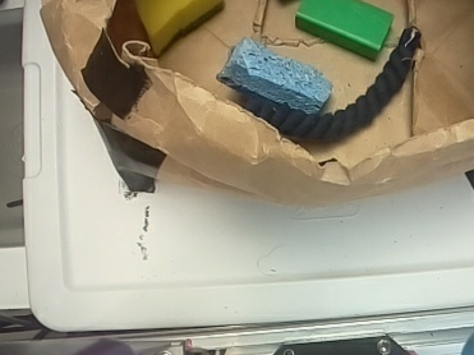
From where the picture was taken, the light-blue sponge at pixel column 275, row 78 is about 9.9 inches away.
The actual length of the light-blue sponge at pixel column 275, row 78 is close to 2.5 inches.
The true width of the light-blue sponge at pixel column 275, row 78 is 1.2 inches.
